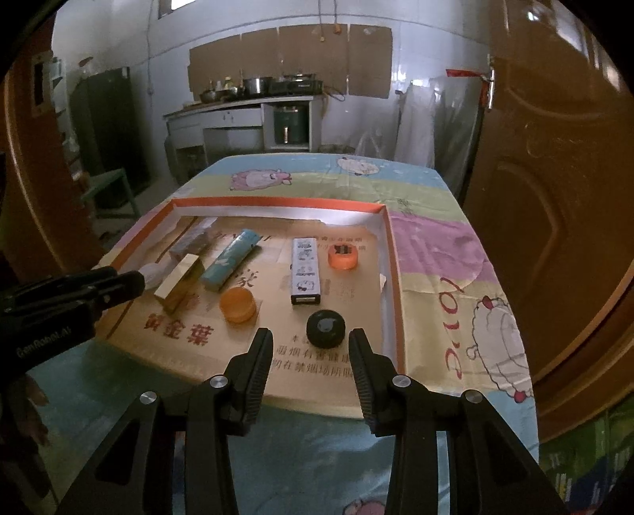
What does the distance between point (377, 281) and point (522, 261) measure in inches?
21.42

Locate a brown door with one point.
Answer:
(555, 197)

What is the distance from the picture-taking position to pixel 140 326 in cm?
19.0

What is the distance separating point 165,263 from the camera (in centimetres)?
25.1

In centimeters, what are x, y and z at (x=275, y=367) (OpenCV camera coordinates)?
(-2.7, 7.1, 16.9)

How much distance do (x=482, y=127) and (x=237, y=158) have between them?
0.950m

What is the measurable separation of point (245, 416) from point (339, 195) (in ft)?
1.136

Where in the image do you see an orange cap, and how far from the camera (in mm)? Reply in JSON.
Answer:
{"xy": [343, 256], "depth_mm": 233}

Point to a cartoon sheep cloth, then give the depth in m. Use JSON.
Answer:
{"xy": [487, 317], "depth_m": 0.195}

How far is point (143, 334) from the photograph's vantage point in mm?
184

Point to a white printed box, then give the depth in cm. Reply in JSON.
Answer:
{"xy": [305, 269], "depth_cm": 22.1}

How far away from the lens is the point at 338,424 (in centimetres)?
13.7

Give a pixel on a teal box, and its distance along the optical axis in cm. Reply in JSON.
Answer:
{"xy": [228, 261], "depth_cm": 23.3}

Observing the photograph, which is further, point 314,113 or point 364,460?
point 314,113

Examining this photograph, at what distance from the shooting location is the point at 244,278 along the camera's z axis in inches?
9.12

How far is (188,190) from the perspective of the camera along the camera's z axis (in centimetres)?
41.6

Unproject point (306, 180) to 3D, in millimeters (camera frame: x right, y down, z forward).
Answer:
(-9, -161, 411)

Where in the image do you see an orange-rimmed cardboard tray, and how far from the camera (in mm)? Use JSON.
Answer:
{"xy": [392, 277], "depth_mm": 206}

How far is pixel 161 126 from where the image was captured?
190.7cm

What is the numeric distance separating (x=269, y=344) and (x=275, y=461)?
0.086m

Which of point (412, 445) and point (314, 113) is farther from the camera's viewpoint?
point (314, 113)

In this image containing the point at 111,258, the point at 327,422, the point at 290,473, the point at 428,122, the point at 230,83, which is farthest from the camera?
the point at 230,83

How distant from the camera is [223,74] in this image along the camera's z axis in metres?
1.543
